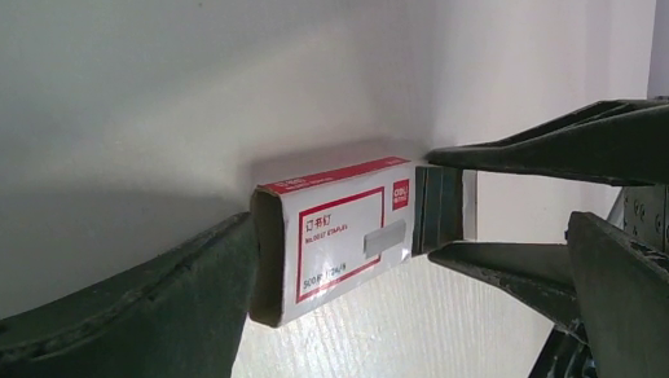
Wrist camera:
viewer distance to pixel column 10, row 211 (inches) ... 4.4
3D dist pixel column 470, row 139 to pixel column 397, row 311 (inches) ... 3.5
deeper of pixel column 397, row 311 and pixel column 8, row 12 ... pixel column 397, row 311
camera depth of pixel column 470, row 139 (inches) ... 10.3
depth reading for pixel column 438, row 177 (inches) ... 8.6
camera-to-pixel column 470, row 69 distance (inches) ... 9.7
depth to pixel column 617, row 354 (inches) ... 4.3
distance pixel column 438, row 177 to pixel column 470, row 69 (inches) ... 2.4
